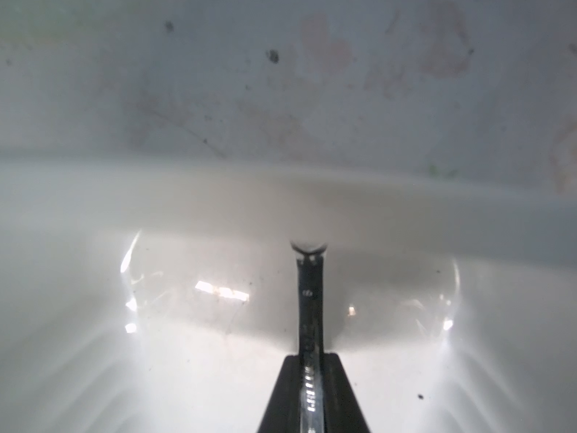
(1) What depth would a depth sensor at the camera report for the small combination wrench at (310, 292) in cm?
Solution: 9.6
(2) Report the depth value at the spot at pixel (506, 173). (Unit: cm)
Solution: 7.9
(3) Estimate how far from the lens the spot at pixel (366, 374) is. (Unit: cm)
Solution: 10.7
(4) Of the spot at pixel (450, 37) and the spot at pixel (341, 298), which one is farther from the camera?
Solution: spot at pixel (341, 298)
